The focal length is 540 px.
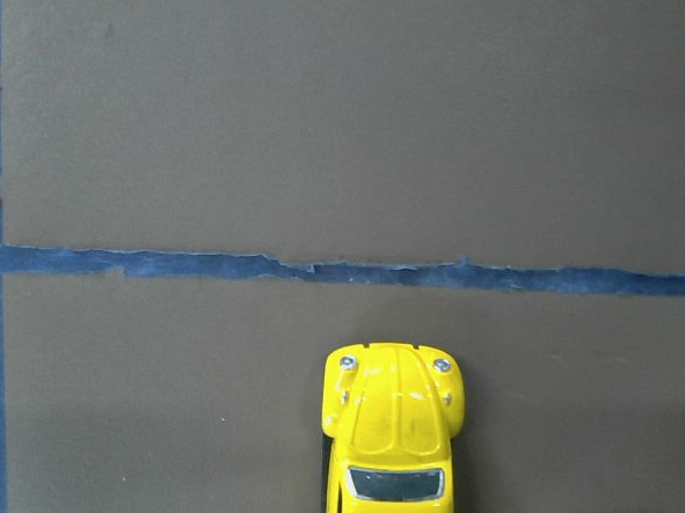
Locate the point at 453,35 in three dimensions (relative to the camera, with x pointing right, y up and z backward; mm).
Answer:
(39, 79, -192)

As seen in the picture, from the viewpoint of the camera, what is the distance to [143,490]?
198 millimetres

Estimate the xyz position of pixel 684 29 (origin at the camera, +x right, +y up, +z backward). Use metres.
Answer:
(0.124, 0.082, -0.194)

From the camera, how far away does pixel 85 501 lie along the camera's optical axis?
198mm

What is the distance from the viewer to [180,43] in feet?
0.622

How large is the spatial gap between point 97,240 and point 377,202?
10.1 centimetres

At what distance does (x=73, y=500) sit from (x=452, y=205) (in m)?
0.177

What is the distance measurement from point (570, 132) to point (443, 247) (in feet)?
0.203

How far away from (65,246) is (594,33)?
20.4cm

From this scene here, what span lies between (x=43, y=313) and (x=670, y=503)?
0.245 meters

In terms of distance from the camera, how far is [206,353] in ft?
0.643

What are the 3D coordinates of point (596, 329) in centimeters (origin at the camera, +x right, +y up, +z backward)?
(9.4, -2.7, -19.9)

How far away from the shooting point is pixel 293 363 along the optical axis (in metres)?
0.197

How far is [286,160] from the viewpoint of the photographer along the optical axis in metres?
0.193

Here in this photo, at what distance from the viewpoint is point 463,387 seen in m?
0.180

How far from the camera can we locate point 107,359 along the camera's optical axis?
0.195 m

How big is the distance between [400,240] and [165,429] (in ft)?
0.362

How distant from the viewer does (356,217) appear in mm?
195
